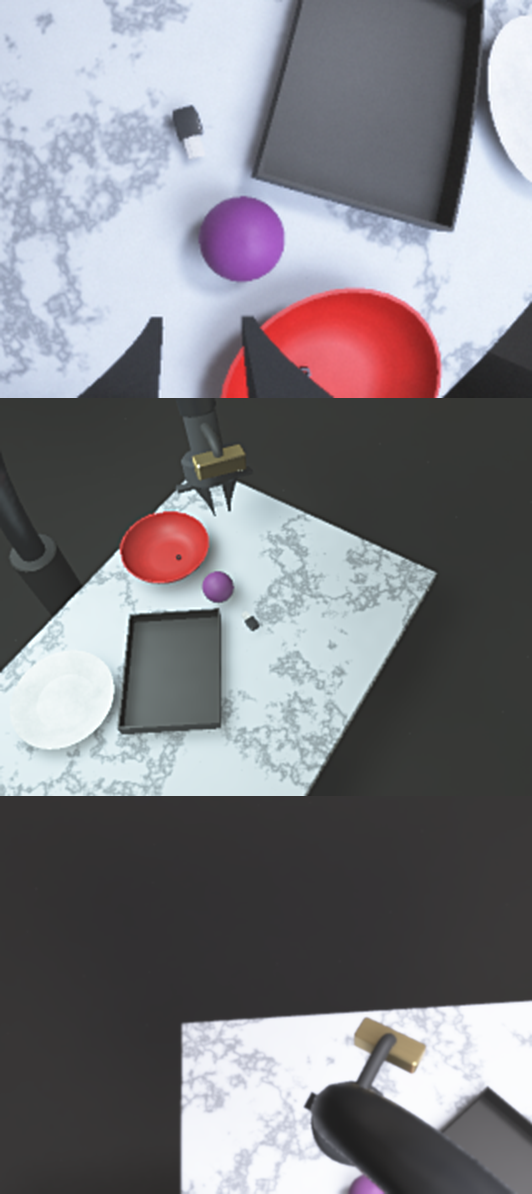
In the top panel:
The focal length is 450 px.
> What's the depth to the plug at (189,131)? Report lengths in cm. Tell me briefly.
It's roughly 30.1cm from the lens.
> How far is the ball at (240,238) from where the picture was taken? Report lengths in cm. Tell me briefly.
Approximately 26.5cm.
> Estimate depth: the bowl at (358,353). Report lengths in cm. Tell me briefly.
Close to 33.3cm.
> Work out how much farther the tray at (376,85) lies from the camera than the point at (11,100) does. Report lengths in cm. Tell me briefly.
About 4.8cm.
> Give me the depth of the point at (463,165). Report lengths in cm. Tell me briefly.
Roughly 32.5cm.
